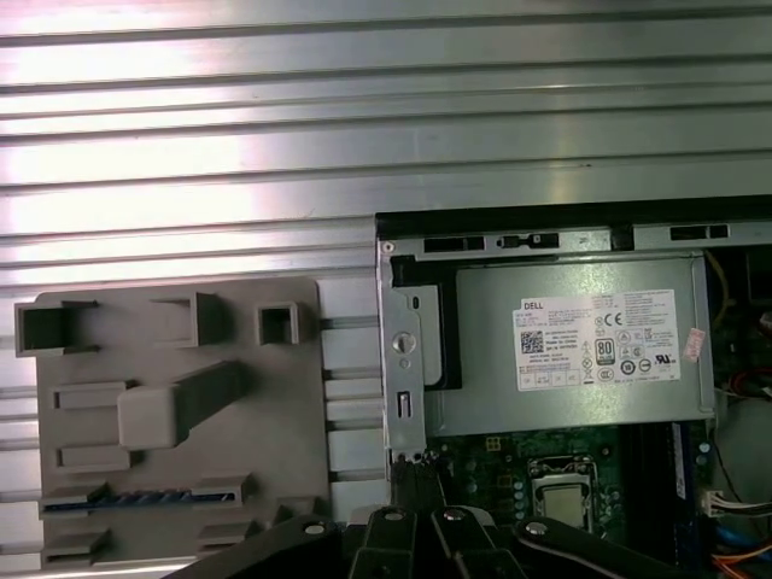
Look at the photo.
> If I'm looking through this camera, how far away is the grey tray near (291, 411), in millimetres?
368 mm.
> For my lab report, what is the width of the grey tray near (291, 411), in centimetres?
22.0 cm.
